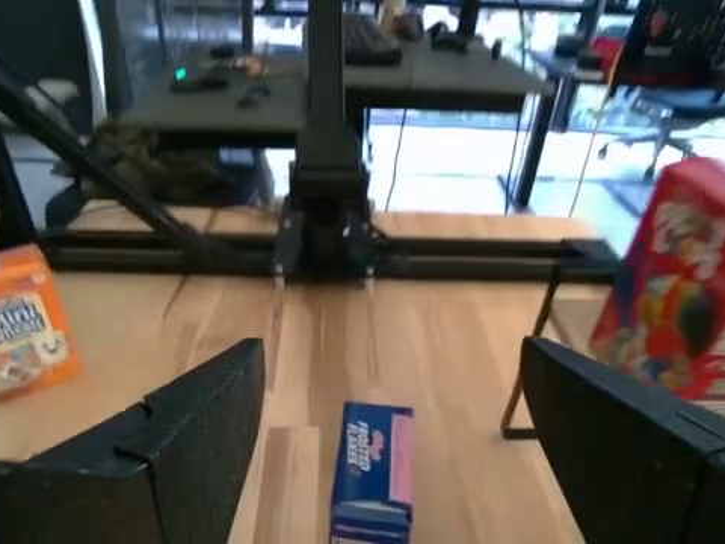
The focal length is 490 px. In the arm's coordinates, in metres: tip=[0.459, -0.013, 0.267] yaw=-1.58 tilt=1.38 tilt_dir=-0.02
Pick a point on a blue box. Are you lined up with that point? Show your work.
Blue box: pixel (370, 451)
Where the gripper would land if it went straight down: below the picture
Gap right in the picture ≈ 0.007 m
Gap up in the picture ≈ 0.090 m
Picture right, in the arm's axes = (cos(yaw), sin(yaw)) = (cos(-1.58), sin(-1.58)) = (-0.009, -1.000)
Picture up, in the arm's axes = (-sin(yaw), cos(yaw)) = (1.000, -0.009)
Move = gap right × picture right + gap up × picture up = 0.007 × (-0.009, -1.000) + 0.090 × (1.000, -0.009) = (0.090, -0.008) m
Target = tip + move = (0.459, -0.013) + (0.090, -0.008) = (0.549, -0.021) m
Length of the move = √(0.090² + (-0.008)²) = 0.090 m
Lined up (within 0.02 m)? 0.090 ≥ 0.02, so no
